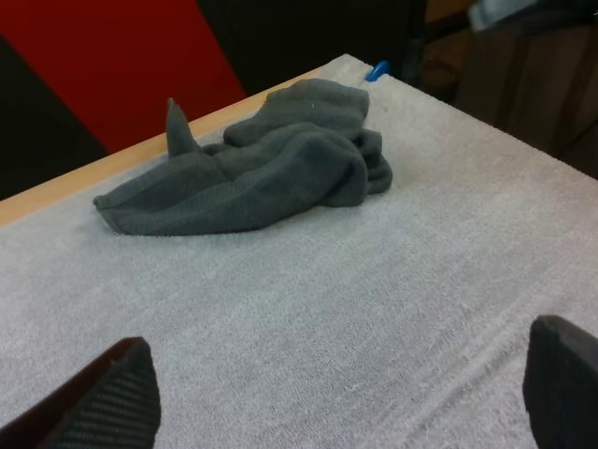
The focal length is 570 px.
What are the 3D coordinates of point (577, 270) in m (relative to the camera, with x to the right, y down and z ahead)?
(0.249, 0.034, 0.537)

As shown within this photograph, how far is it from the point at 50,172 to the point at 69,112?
0.115m

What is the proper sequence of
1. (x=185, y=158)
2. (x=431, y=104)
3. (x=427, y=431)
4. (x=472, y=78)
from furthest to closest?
(x=472, y=78)
(x=431, y=104)
(x=185, y=158)
(x=427, y=431)

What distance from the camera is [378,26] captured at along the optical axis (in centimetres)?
128.5

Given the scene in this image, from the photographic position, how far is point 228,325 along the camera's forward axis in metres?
0.485

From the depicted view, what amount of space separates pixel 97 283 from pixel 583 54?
111.0 cm

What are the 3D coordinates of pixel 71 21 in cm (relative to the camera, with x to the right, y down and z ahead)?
(-36.2, -32.2, 86.6)

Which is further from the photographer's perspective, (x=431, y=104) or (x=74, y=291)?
(x=431, y=104)

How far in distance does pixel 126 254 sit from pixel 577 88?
42.52 inches

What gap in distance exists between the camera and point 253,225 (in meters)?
0.565

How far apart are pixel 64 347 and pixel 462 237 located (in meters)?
0.377

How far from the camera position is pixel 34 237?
1.822 ft

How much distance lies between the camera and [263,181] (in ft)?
1.913

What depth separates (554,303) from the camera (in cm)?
50.7

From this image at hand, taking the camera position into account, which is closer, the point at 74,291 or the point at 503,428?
the point at 503,428

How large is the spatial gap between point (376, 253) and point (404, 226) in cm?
5.0

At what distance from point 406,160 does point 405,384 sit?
295 mm

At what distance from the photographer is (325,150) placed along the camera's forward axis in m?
0.586

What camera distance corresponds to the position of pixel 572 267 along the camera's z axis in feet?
1.767

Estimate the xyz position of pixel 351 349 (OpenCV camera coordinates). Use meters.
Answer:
(0.034, 0.095, 0.470)

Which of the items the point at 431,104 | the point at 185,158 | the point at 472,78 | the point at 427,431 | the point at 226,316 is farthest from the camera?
the point at 472,78

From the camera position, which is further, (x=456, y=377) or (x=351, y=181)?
(x=351, y=181)

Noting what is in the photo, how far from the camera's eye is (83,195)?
1.964 feet
